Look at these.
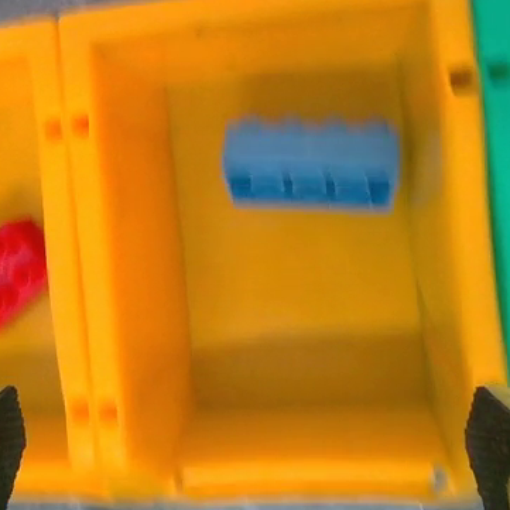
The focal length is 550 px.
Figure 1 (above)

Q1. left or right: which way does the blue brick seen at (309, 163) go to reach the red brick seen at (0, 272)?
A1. left

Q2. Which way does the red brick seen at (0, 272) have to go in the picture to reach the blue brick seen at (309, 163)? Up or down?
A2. up

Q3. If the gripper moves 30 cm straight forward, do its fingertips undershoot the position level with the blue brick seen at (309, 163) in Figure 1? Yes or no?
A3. no

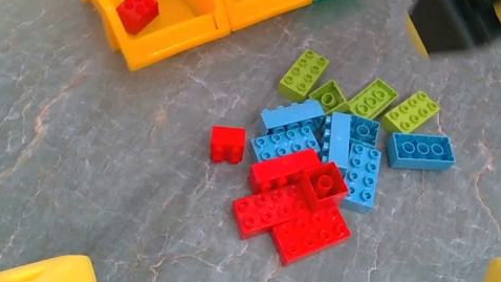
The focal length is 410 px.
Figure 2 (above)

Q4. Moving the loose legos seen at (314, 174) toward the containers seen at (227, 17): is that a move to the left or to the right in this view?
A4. left

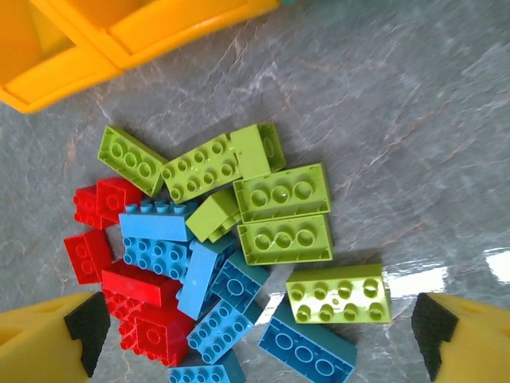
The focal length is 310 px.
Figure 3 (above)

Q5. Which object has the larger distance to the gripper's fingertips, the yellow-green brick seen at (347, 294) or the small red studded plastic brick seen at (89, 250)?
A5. small red studded plastic brick

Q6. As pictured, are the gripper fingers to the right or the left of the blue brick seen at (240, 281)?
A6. right

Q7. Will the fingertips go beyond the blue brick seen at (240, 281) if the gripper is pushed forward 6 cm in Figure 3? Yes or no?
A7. no

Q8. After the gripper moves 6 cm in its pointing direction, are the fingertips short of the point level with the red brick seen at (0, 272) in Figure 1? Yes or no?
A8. yes

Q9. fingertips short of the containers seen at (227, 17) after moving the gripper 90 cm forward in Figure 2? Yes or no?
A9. no

